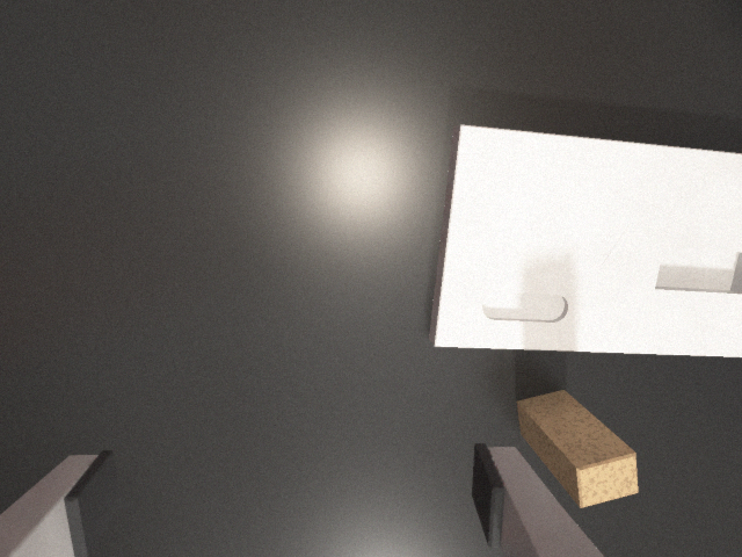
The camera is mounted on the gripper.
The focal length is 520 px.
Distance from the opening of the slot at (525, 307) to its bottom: 3 mm
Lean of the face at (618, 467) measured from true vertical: 89 degrees
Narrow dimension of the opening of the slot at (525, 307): 12 mm
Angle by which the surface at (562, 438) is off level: 90 degrees
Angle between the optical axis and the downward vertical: 15 degrees
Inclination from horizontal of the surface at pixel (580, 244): 0 degrees
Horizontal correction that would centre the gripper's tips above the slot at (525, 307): 92 mm
